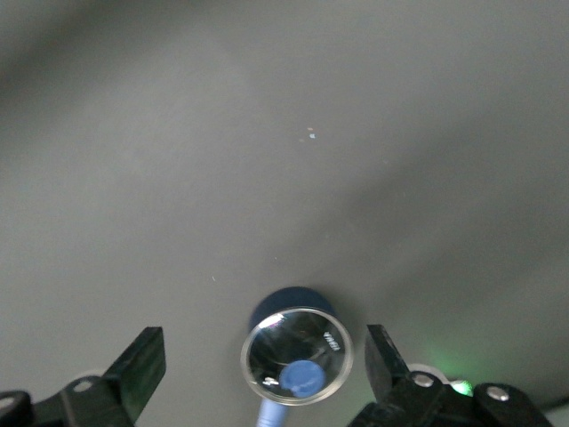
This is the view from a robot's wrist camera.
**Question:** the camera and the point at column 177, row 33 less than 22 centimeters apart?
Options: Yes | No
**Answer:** No

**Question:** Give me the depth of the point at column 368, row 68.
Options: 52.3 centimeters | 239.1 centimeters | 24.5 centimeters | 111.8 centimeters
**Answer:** 52.3 centimeters

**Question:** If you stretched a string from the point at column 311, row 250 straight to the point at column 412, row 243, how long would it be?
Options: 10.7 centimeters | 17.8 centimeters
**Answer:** 17.8 centimeters

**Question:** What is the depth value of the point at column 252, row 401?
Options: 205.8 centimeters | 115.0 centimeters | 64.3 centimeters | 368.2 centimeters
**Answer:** 64.3 centimeters

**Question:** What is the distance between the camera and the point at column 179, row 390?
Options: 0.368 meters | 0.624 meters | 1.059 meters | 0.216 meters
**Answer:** 0.624 meters

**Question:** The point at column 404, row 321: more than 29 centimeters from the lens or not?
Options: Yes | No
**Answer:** Yes

